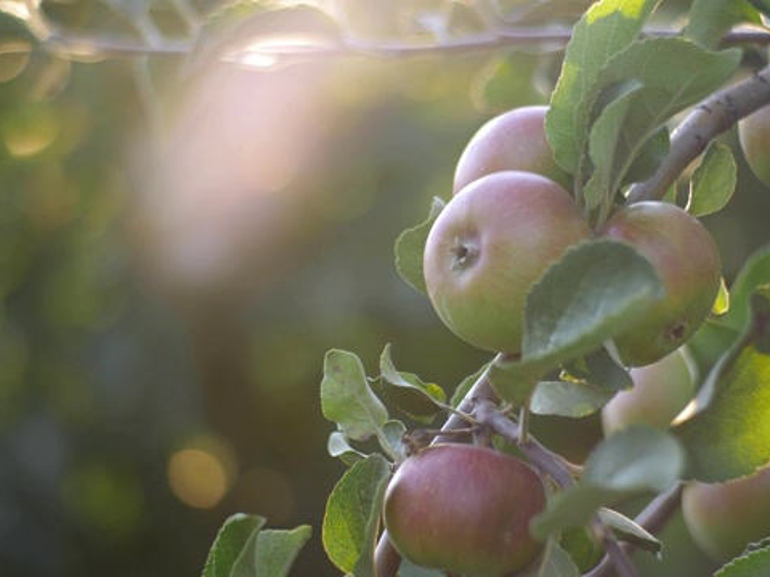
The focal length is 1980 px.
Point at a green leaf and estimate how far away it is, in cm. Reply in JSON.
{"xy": [759, 387], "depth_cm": 74.0}
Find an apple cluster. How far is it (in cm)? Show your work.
Position in the image: (539, 231)
Edges: (443, 212), (716, 295)
Size in pixels = √((716 − 443)² + (295 − 212)²) = 285 px
Physical size ≈ 10.0 cm
Depth = focal length × physical size / size in pixels = 1980 × 10.0 / 285 = 69.5 cm
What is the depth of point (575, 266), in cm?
63.1
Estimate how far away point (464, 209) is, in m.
0.70
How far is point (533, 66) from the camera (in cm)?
112.6
